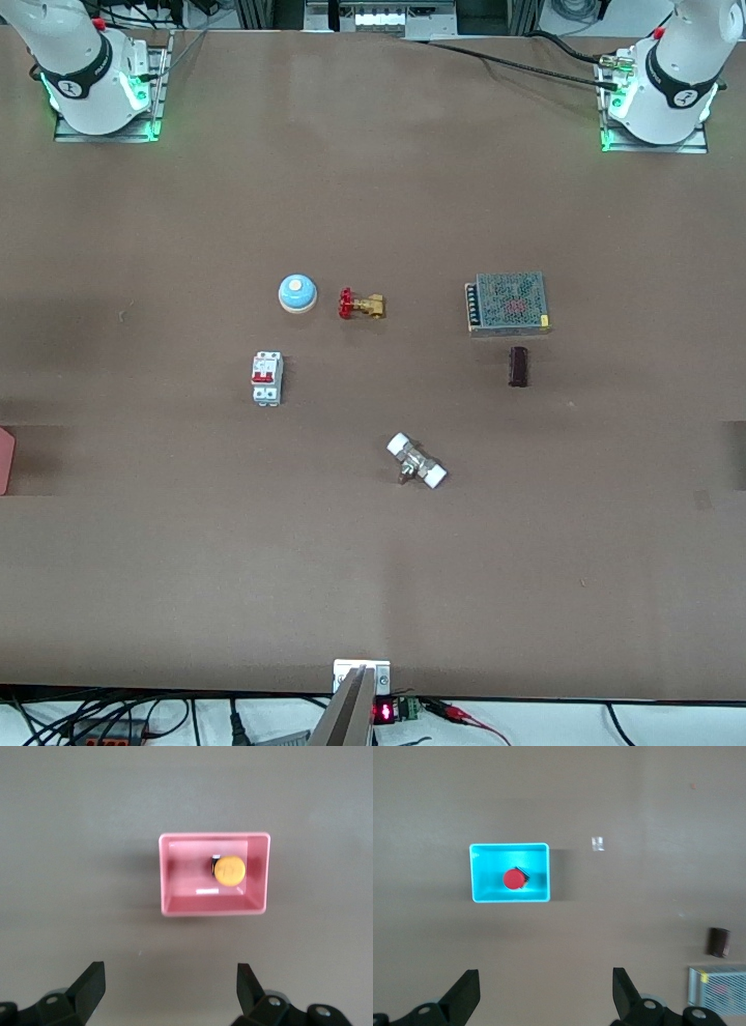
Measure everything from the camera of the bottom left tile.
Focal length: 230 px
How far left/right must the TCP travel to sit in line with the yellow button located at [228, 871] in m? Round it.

0.06 meters right.

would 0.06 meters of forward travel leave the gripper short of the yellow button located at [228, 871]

Yes.

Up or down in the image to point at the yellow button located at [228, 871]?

Up.

